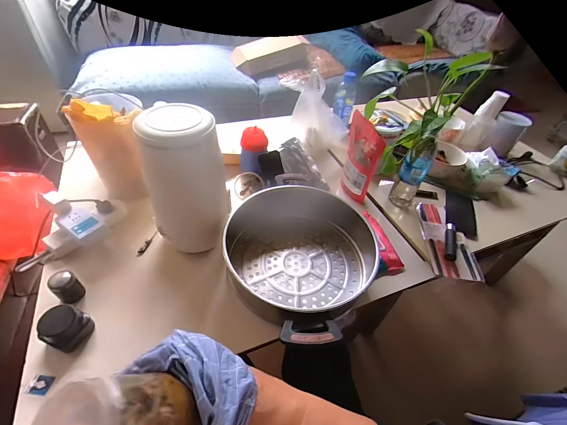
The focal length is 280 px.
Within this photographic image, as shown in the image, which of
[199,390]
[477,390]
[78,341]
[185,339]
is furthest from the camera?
[477,390]

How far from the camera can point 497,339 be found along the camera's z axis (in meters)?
1.036

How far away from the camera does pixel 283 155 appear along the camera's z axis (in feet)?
2.442

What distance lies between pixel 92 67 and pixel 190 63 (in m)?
0.514

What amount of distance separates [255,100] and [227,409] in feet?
5.317

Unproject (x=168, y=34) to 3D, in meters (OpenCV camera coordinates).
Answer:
(-0.772, -1.190, 1.888)

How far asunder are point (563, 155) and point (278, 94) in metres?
1.275

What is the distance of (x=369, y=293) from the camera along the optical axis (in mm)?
598

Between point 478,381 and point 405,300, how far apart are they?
1.347 ft

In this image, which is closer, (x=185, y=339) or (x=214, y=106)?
(x=185, y=339)

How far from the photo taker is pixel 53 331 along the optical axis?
0.453 m

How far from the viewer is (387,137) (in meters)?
0.829

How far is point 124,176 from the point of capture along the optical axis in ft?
2.230

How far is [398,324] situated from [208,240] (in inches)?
38.08

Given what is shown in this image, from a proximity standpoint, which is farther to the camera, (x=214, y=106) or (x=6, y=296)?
(x=214, y=106)

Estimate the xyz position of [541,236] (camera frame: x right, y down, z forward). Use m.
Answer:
(1.038, 0.095, 1.133)

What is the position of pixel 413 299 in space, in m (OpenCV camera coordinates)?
(0.517, 0.346, 1.123)

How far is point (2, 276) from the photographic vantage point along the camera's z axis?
2.530 ft

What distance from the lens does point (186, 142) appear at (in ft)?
1.556

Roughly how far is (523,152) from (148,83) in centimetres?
170.7

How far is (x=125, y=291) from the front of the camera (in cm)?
57.3

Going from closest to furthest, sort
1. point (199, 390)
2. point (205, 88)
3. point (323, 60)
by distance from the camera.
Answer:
1. point (199, 390)
2. point (205, 88)
3. point (323, 60)

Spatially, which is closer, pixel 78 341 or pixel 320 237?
pixel 78 341
